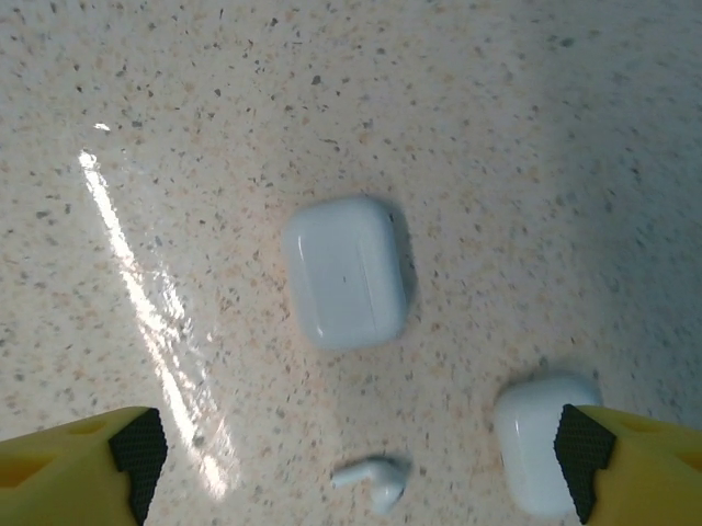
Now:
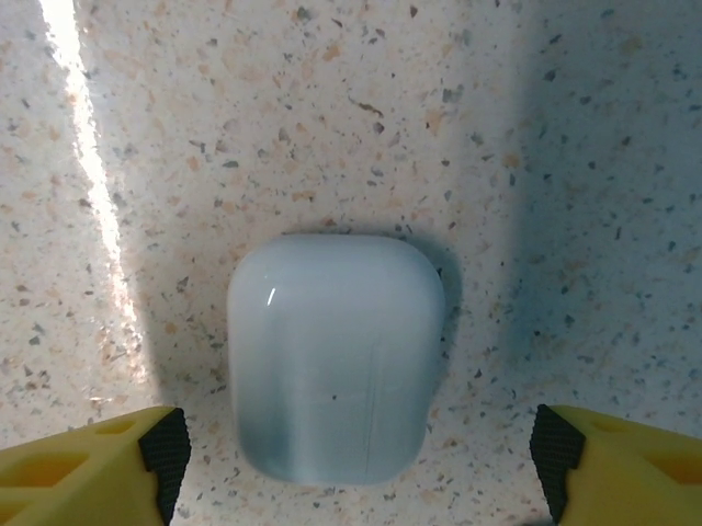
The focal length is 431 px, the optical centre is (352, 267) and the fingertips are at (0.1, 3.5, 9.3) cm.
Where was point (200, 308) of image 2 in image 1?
[267, 267]
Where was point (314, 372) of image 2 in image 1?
[330, 268]
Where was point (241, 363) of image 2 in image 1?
[294, 286]
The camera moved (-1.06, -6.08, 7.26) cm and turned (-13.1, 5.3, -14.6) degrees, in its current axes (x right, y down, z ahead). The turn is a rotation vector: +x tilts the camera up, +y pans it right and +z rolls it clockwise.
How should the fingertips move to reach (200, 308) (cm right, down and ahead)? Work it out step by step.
In image 1: (267, 267)
Lens distortion: small
Corrected for the turn = (267, 267) rotated by (13.1, -5.3, 14.6) degrees = (237, 138)
Disparity in y = 138 - 308 = -170 px
Pixels from centre = 138 - 267 = -129 px
Depth = (focal length * move down - pixels from centre * move ahead) / disparity = (431 * (-6.08) - (-129) * 7.26) / (-170) = (-2620.48 - (-936.54)) / (-170) = -1683.94 / (-170) = 9.9 cm
Right of the camera = (x - centre x) * depth / focal length = (200 - 352) * 9.9 / 431 = -3.5 cm
Down from the camera = (y - centre y) * depth / focal length = (308 - 267) * 9.9 / 431 = 0.9 cm
Offset = (right, down, depth) - fingertips = (-3.5, 0.9, 9.9) - (0.1, 3.5, 9.3) = (-3.6, -2.6, 0.6) cm
Between the fingers? no
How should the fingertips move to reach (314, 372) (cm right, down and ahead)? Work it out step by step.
In image 1: (330, 268)
Lens distortion: small
Corrected for the turn = (330, 268) rotated by (13.1, -5.3, 14.6) degrees = (302, 157)
Disparity in y = 157 - 372 = -215 px
Pixels from centre = 157 - 267 = -110 px
Depth = (focal length * move down - pixels from centre * move ahead) / disparity = (431 * (-6.08) - (-110) * 7.26) / (-215) = (-2620.48 - (-798.6)) / (-215) = -1821.88 / (-215) = 8.5 cm
Right of the camera = (x - centre x) * depth / focal length = (314 - 352) * 8.5 / 431 = -0.7 cm
Down from the camera = (y - centre y) * depth / focal length = (372 - 267) * 8.5 / 431 = 2.1 cm
Offset = (right, down, depth) - fingertips = (-0.7, 2.1, 8.5) - (0.1, 3.5, 9.3) = (-0.8, -1.4, -0.8) cm
Between the fingers? maybe
